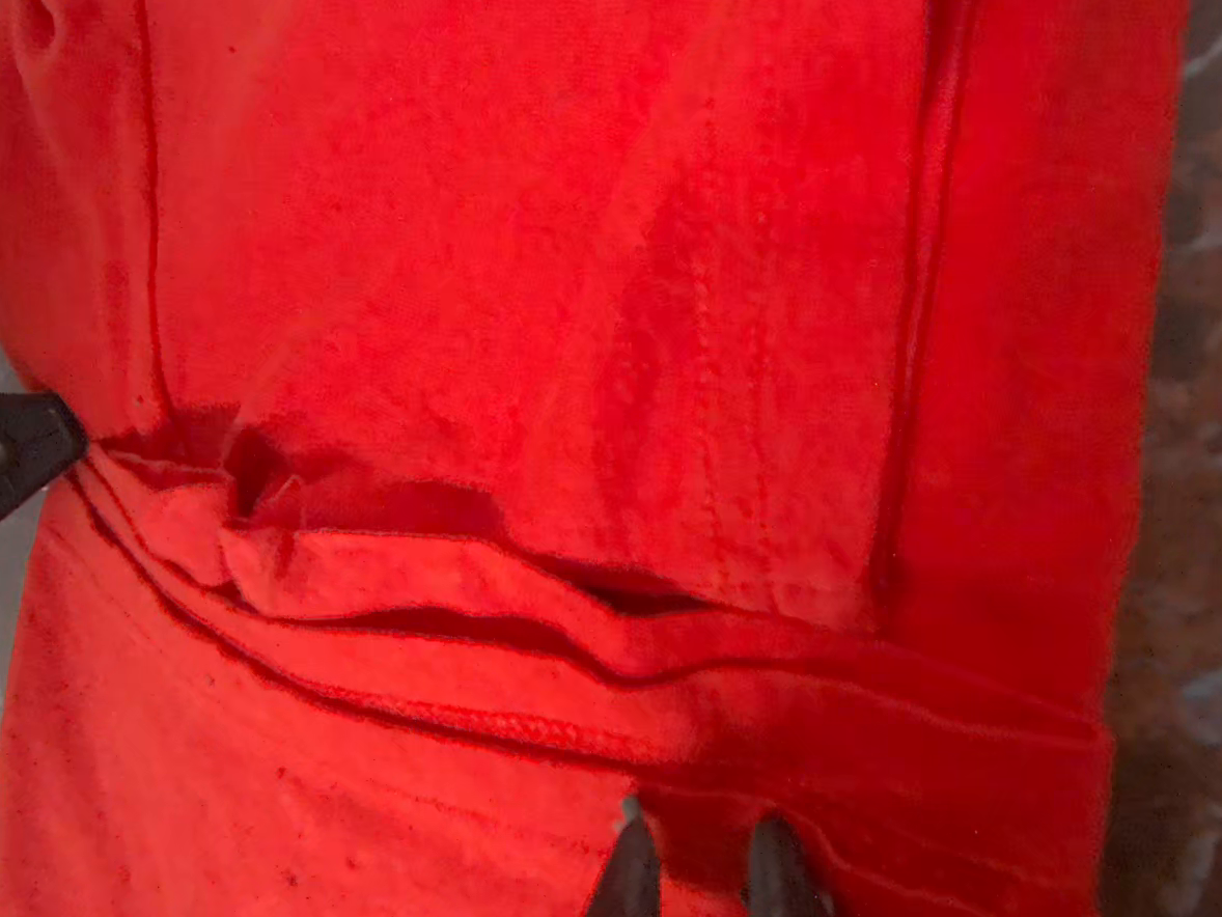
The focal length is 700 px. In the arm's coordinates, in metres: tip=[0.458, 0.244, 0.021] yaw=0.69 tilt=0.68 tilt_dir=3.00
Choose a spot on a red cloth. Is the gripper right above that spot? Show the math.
Red cloth: at (573, 201)
Where the gripper would land: (695, 849)
Offset right in the image ≈ -0.019 m
Offset up in the image ≈ 0.086 m
Image right, in the arm's axes = (cos(yaw), sin(yaw)) = (cos(0.69), sin(0.69)) = (0.771, 0.637)
Image up, in the arm's axes = (-sin(yaw), cos(yaw)) = (-0.637, 0.771)
Move = offset right × image right + offset up × image up = -0.019 × (0.771, 0.637) + 0.086 × (-0.637, 0.771) = (-0.069, 0.054) m
New position = tip + move = (0.458, 0.244) + (-0.069, 0.054) = (0.389, 0.298) m
Distance to move = √((-0.069)² + 0.054²) = 0.088 m
Lined up (within 0.02 m)? 0.088 ≥ 0.02, so no
